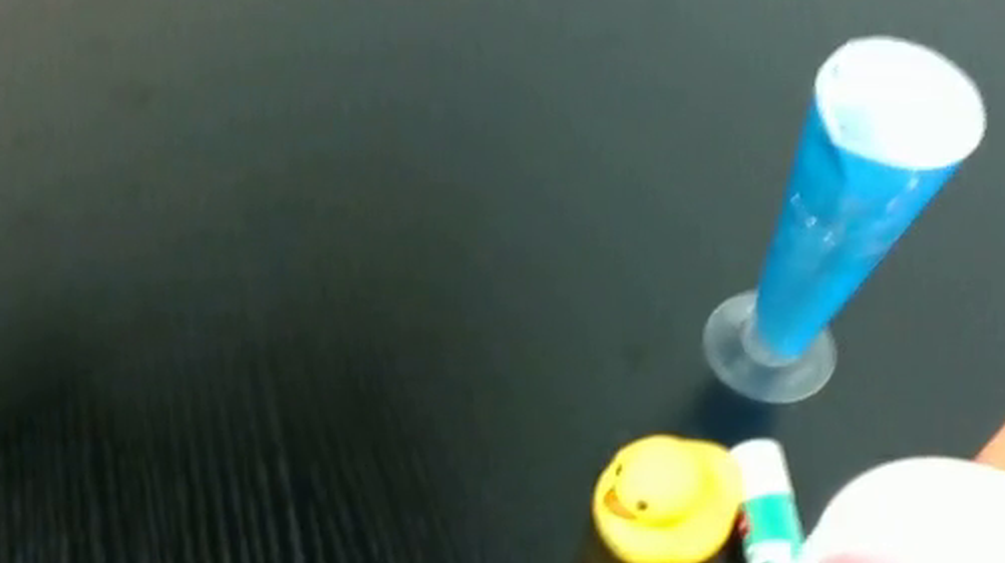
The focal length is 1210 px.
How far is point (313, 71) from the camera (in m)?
0.502
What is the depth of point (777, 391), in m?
0.449
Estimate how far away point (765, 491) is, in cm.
40.7
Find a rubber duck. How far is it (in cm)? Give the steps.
Pixel: (666, 495)
Opposite edges: (592, 501), (739, 501)
Size in pixels = 739 - 592 = 147 px
Actual size: about 4.9 cm
Distance from the camera = focal length * actual size / size in pixels = 1210 * 4.9 / 147 = 40.3 cm
